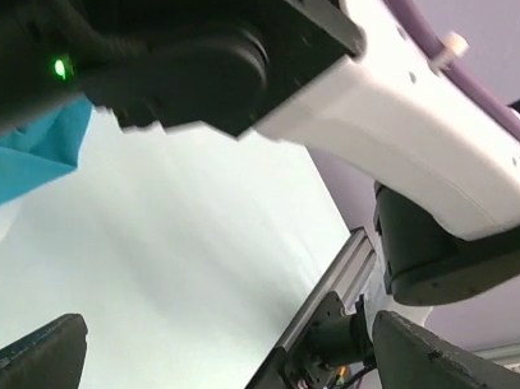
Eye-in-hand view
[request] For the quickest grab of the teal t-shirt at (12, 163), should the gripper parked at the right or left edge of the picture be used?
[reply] left
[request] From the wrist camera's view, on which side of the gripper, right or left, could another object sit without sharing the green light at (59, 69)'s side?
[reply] right
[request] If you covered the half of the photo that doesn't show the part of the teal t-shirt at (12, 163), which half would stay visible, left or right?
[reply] left
